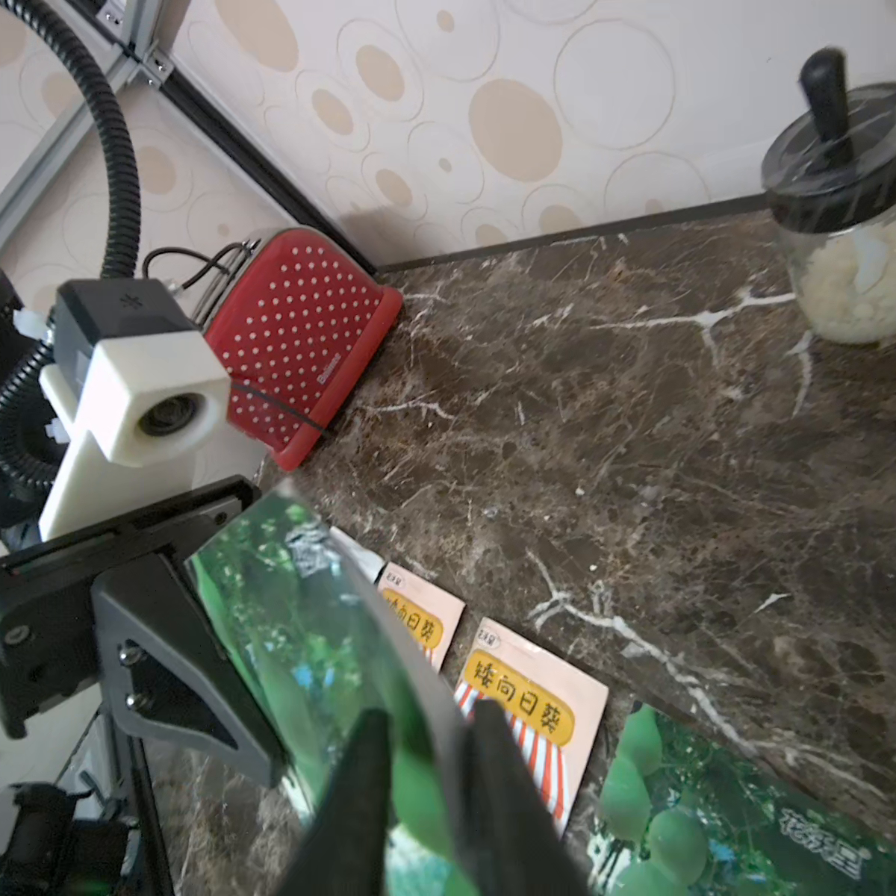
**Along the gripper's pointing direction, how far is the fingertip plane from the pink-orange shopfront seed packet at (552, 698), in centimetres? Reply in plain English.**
The approach-axis offset between the TCP and the pink-orange shopfront seed packet at (552, 698) is 14.9cm.

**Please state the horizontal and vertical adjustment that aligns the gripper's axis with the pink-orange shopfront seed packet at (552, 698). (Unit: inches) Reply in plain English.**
The in-plane displacement from the gripper axis to the pink-orange shopfront seed packet at (552, 698) amounts to 2.9in right and 7.1in down.

